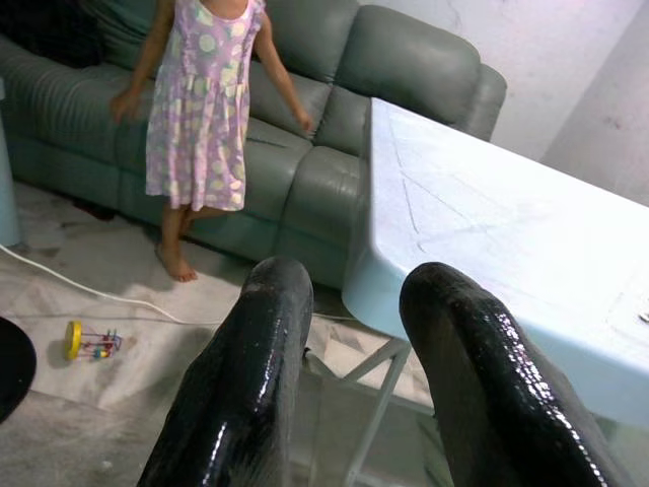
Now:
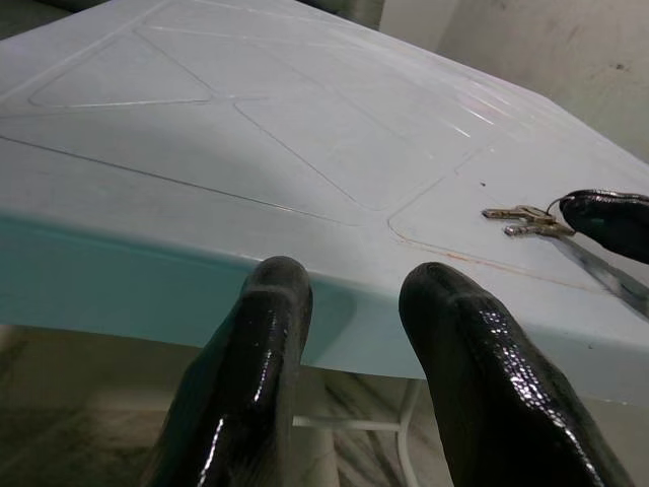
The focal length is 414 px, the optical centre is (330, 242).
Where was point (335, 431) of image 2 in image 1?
out of view
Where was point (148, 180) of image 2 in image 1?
hidden
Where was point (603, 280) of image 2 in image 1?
out of view
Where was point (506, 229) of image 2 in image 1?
out of view
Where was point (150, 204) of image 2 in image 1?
hidden
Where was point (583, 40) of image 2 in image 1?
out of view
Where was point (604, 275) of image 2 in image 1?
out of view
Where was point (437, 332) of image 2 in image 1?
on the gripper
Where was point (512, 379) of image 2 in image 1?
on the gripper
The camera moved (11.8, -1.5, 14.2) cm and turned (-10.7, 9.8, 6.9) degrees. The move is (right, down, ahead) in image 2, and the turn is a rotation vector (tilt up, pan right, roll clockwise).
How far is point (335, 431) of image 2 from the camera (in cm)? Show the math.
Match in image 1: out of view, so can't triangulate
Estimated depth ~ 84.1 cm
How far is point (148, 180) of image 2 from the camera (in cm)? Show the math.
Match in image 1: hidden, so can't triangulate
Estimated depth ~ 14.0 cm
